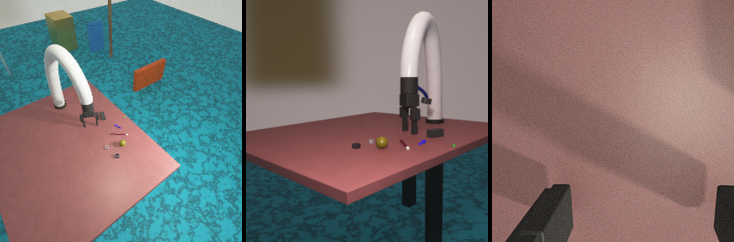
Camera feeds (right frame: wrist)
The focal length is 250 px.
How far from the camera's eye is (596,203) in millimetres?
134

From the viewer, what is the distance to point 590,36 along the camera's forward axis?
0.11 m

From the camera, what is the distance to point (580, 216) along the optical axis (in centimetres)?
13.7

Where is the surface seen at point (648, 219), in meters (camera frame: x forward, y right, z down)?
(0.133, 0.019, 0.053)

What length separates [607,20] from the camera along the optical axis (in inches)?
4.33

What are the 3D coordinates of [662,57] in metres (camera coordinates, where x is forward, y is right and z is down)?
(0.111, 0.022, -0.029)

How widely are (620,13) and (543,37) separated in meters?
0.04

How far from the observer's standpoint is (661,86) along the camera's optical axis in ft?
0.38

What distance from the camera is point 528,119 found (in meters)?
0.13

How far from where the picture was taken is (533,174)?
0.13 m

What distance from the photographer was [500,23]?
0.12 metres

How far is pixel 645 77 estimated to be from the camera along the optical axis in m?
0.11

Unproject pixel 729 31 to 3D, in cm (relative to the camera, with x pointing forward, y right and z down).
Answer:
(10.5, 5.1, -4.0)
